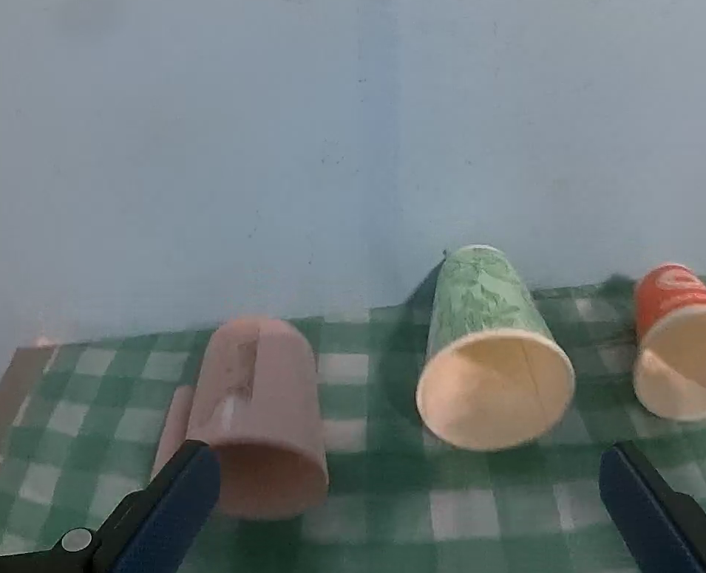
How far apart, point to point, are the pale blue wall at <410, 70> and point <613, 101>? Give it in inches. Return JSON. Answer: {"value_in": 5.8}
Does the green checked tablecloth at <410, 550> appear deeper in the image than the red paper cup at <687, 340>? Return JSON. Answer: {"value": false}
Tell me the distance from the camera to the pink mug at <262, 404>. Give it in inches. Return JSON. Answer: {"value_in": 7.4}
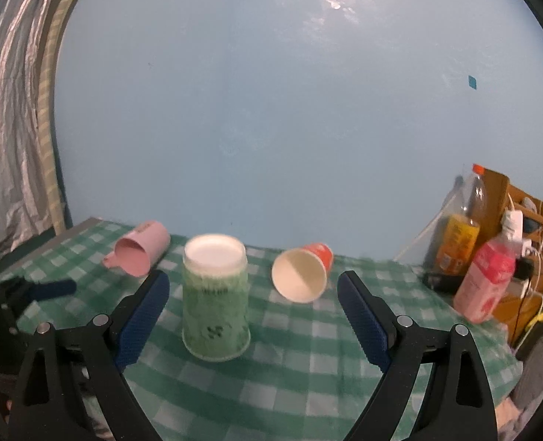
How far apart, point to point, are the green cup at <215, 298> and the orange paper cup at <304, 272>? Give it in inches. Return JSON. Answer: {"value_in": 8.3}
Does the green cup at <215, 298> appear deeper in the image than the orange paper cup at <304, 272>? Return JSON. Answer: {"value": false}
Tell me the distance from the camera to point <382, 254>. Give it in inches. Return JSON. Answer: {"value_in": 18.5}
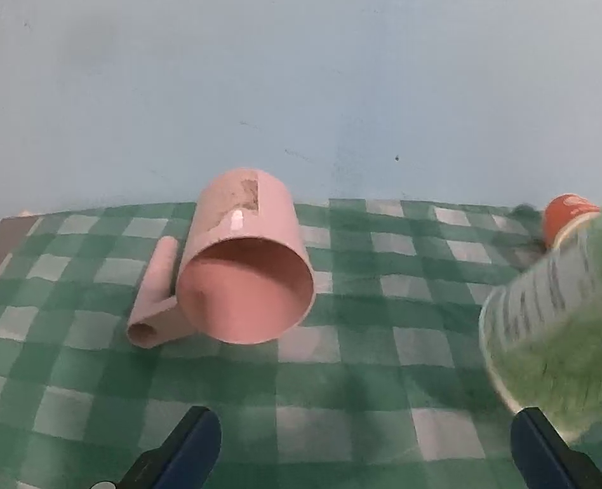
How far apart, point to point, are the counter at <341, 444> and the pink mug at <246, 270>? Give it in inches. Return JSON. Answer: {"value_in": 5.2}
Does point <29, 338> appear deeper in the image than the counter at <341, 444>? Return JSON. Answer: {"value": true}
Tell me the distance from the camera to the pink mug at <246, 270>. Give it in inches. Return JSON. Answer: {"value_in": 10.2}
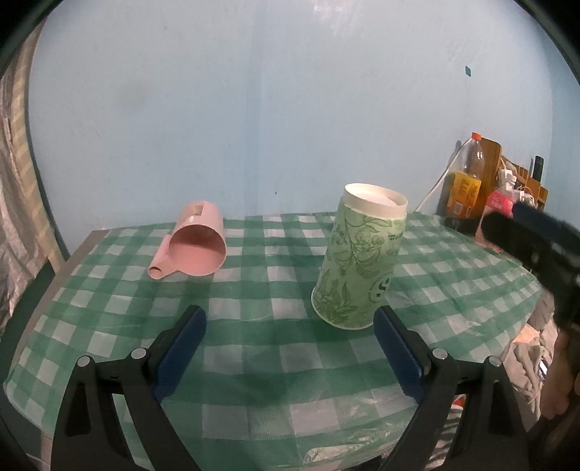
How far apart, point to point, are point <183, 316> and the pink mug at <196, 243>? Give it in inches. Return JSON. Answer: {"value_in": 9.4}
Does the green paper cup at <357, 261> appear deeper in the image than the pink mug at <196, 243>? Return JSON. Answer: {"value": false}
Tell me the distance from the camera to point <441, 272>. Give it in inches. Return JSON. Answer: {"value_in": 12.0}
